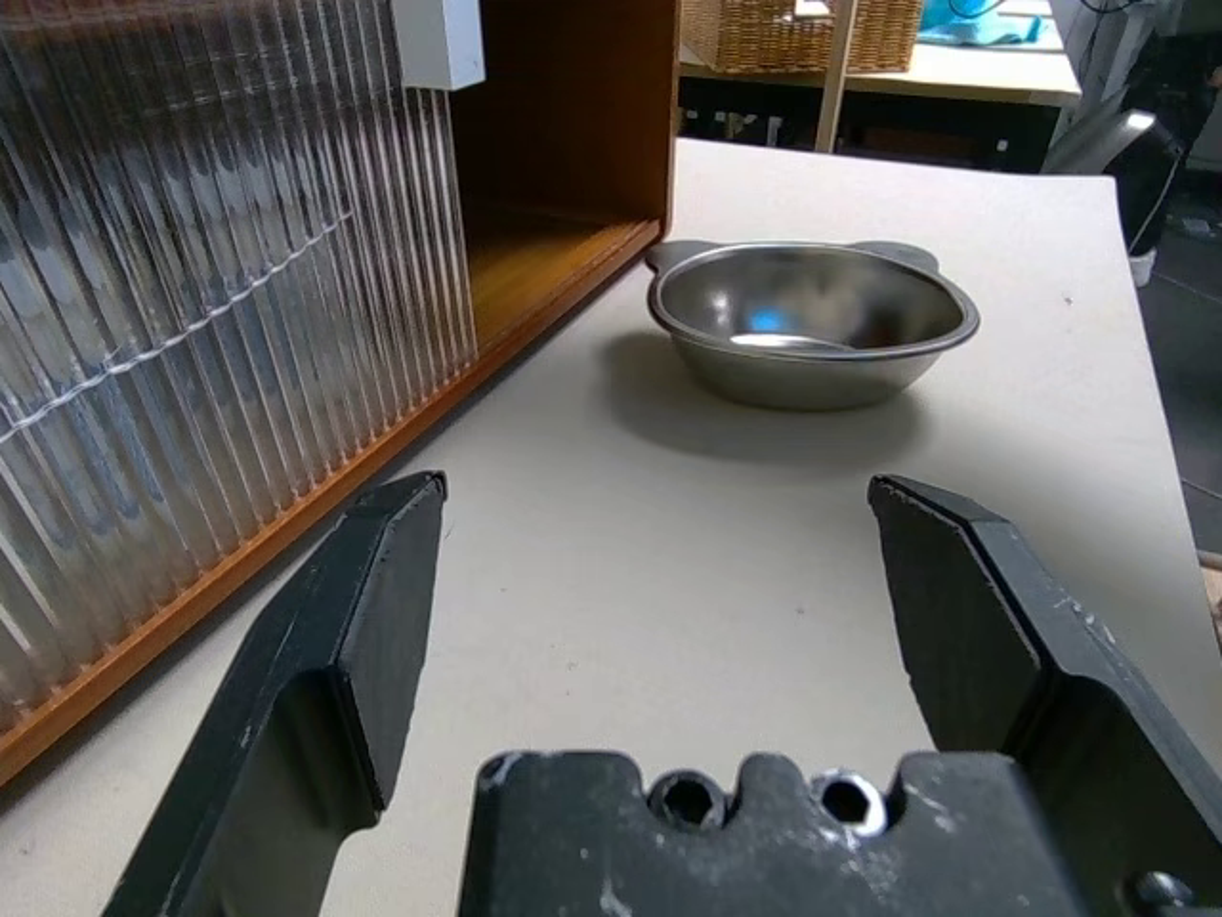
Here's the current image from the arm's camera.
object width the shallow steel dish at [814, 316]: 14 centimeters
distance from camera to the shallow steel dish at [814, 316]: 38 centimeters
